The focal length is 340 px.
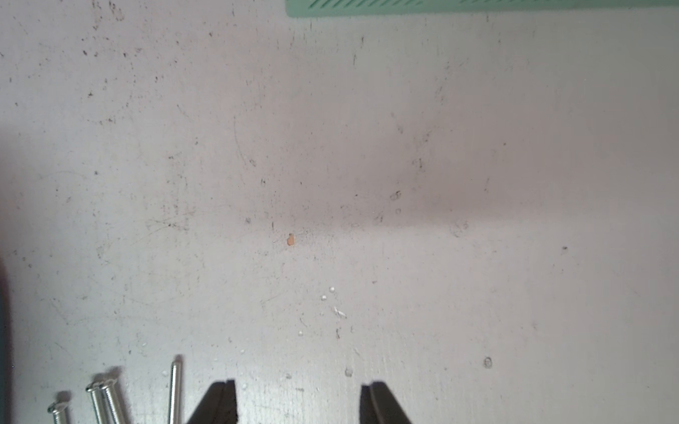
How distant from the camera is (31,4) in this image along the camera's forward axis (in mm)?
181

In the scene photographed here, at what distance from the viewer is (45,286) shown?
0.595 feet

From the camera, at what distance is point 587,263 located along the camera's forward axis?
20.6 centimetres

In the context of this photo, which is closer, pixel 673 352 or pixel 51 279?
pixel 51 279

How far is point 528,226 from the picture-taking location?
0.20 meters

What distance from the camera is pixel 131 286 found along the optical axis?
18.5 cm

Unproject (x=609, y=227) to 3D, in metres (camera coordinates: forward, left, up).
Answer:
(0.206, -0.150, -0.008)

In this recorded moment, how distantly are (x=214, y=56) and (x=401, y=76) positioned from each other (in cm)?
10.9

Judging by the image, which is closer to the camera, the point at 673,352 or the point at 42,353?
the point at 42,353

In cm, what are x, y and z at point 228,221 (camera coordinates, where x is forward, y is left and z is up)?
(19.0, 6.5, -0.5)

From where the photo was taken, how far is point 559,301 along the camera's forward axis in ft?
0.67

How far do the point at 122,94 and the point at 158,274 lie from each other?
0.10 m

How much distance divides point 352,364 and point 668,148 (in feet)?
0.69

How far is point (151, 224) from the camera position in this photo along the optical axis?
0.19 metres

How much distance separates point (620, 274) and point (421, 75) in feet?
0.50

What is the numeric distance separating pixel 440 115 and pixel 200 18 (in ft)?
0.49

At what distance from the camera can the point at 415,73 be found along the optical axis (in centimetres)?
19.8

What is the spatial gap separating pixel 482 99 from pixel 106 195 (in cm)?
22.3

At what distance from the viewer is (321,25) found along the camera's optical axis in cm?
19.4

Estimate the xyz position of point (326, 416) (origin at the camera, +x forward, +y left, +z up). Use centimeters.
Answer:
(19.4, 0.8, -10.9)
